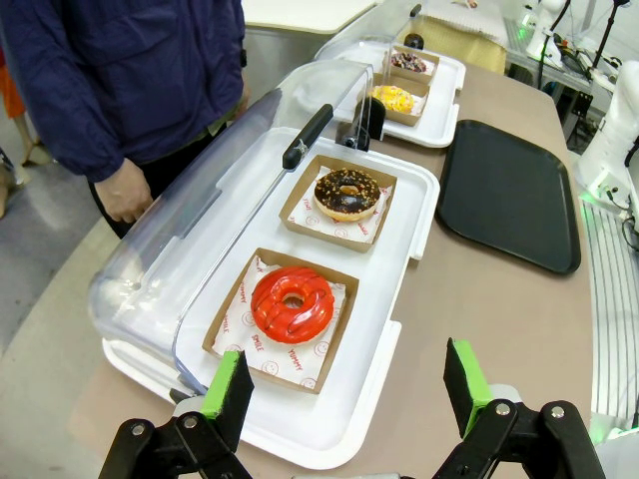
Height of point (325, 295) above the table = 4.3 centimeters
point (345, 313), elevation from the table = 1.7 centimeters
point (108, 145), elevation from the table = 9.7 centimeters
